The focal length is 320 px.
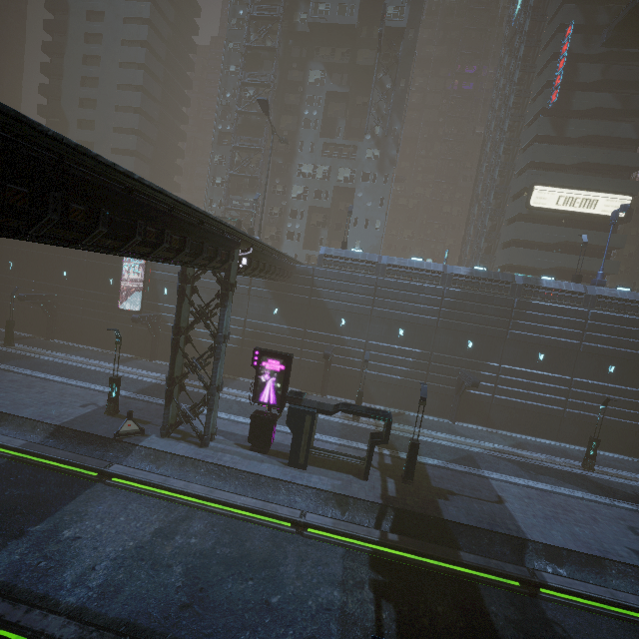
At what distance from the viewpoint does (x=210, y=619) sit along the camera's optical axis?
10.4 metres

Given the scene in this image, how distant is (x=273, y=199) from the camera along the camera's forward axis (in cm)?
4456

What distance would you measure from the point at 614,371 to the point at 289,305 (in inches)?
1147

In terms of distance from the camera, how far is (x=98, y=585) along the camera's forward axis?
10898 millimetres

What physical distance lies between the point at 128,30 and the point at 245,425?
5835cm

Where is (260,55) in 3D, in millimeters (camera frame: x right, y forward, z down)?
(-7862, 42281, -34948)

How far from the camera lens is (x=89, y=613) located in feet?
32.9

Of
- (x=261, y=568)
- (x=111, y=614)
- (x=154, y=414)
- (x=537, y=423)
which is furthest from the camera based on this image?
(x=537, y=423)

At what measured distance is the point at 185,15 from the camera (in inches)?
2050

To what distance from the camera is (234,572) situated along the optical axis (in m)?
12.2

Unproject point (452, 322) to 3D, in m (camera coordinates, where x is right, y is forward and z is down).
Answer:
(12.02, 28.81, 0.32)

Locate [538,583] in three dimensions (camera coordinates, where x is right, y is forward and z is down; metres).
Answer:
(9.05, 13.20, 10.91)

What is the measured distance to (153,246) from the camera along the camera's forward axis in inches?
427

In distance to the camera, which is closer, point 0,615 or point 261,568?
point 0,615

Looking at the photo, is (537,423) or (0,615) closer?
(0,615)

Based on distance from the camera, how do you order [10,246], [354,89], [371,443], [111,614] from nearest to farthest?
1. [111,614]
2. [371,443]
3. [10,246]
4. [354,89]

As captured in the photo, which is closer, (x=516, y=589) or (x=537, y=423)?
(x=516, y=589)

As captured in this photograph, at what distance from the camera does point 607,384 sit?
27453 mm

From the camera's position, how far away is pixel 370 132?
138ft

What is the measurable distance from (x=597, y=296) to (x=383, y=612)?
29.6 m

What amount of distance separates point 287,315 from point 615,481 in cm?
2815

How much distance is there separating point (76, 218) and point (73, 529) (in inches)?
504

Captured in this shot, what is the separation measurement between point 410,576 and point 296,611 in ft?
16.8
